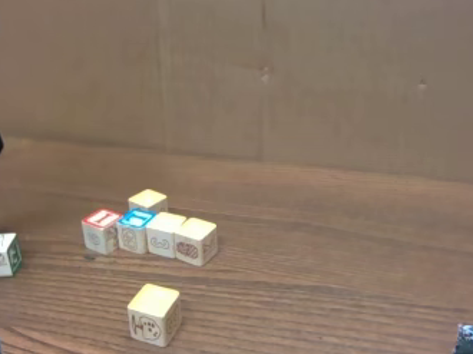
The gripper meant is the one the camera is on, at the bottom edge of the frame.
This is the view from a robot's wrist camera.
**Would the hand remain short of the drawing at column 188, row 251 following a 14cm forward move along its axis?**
Yes

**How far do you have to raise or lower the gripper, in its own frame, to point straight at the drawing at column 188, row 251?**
Down 168mm

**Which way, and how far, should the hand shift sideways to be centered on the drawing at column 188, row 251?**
Left 35mm

